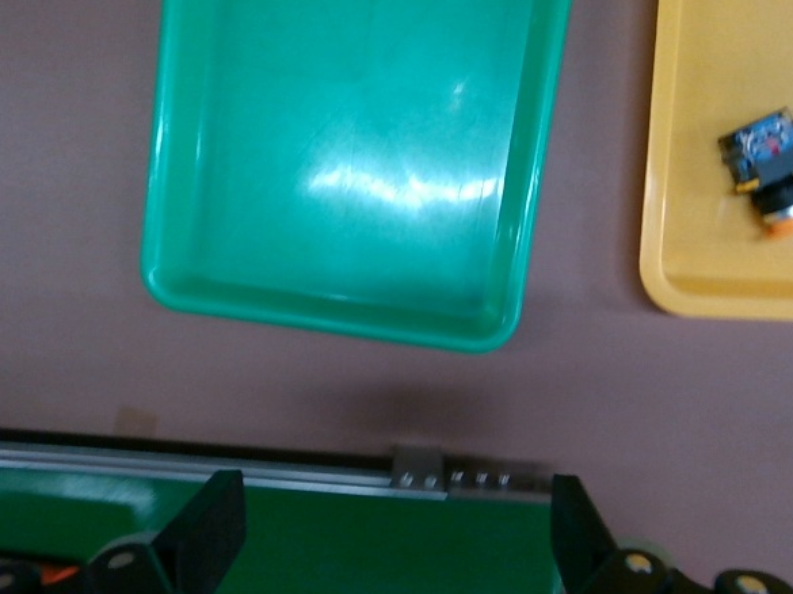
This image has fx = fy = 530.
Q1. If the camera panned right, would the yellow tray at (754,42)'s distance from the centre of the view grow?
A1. no

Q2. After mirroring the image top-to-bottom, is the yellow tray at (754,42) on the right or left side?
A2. right

